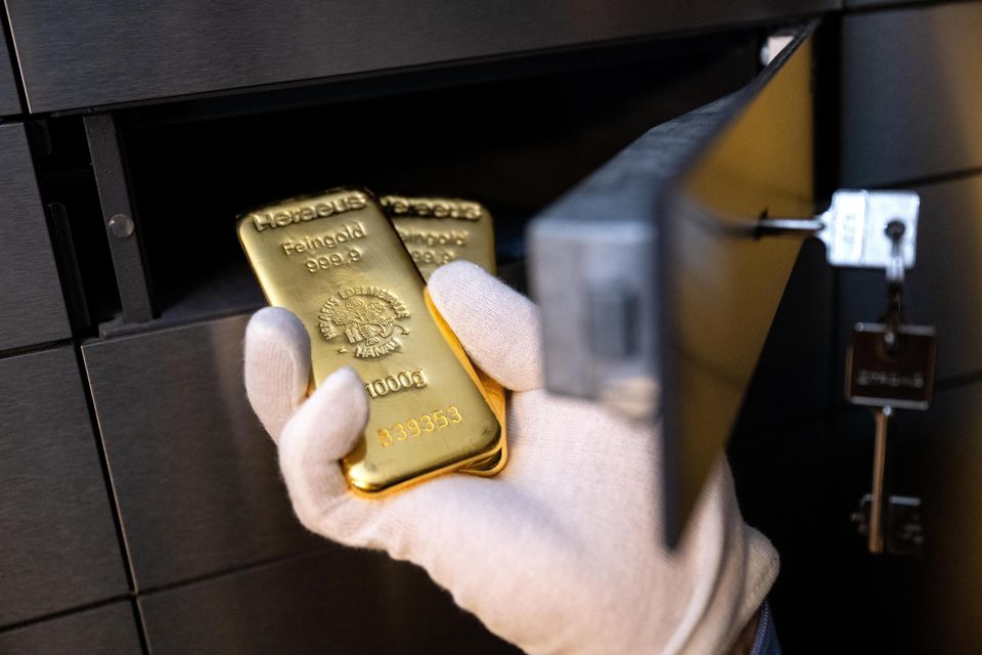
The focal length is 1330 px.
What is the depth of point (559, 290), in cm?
29.9
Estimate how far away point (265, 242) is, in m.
0.503
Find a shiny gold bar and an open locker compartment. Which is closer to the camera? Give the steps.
Shiny gold bar: pixel (373, 336), depth ≈ 49.3 cm
Open locker compartment: pixel (392, 150), depth ≈ 65.1 cm
Comparison: 49.3 < 65.1
Answer: shiny gold bar
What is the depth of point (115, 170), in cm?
47.8
